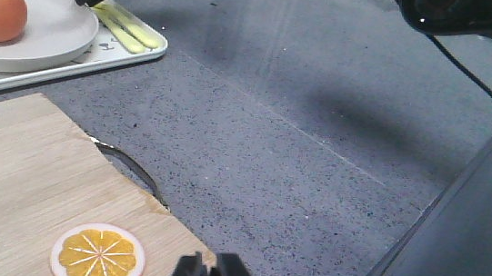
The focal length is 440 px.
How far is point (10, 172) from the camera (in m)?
0.329
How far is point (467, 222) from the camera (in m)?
1.102
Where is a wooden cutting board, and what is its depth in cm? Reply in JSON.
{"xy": [10, 175], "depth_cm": 32.7}
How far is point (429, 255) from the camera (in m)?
1.214
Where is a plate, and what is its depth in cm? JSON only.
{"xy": [60, 30], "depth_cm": 54.1}
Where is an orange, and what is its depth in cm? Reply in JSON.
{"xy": [96, 260], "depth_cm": 28.2}
